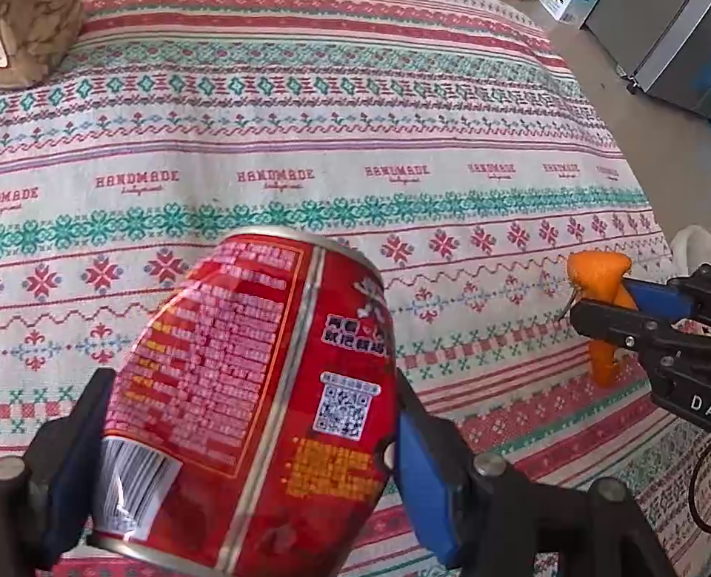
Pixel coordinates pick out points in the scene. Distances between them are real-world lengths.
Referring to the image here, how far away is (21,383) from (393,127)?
0.785 ft

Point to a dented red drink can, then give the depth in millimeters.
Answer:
(252, 410), 88 millimeters

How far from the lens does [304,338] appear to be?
98 mm

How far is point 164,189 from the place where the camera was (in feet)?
0.638

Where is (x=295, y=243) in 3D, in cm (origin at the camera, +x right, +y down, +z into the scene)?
(-1.4, -1.1, 10.7)

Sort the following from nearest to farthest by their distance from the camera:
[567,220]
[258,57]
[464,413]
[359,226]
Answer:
1. [464,413]
2. [359,226]
3. [258,57]
4. [567,220]

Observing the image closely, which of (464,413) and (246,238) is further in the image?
(464,413)

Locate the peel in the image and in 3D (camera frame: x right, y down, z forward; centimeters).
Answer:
[600, 285], at (11.9, 0.0, 19.6)

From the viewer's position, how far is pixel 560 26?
46.45 inches

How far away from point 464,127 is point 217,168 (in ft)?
0.545

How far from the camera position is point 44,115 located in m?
0.189

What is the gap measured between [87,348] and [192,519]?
0.381ft

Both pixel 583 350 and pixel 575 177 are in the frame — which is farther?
pixel 575 177

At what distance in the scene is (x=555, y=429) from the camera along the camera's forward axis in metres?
0.217

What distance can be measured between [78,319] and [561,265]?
0.862 feet

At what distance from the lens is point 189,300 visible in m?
0.098

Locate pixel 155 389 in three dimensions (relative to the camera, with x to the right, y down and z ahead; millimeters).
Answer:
(-40, 22, 86)

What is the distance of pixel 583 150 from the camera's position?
0.324 meters

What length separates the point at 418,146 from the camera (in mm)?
262
